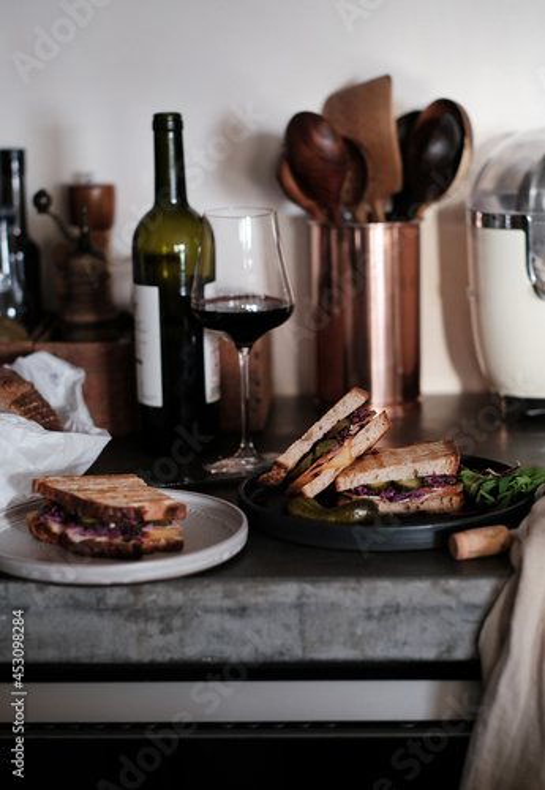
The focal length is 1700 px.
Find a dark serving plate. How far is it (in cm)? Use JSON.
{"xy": [372, 534], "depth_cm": 126.0}
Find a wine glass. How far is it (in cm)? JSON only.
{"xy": [242, 302], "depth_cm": 145.3}
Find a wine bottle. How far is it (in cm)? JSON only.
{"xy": [171, 315], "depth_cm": 150.9}
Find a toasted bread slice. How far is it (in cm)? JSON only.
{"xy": [105, 542], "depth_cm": 124.9}
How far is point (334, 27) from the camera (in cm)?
170.5
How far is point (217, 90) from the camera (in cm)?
172.4
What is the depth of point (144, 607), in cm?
122.8
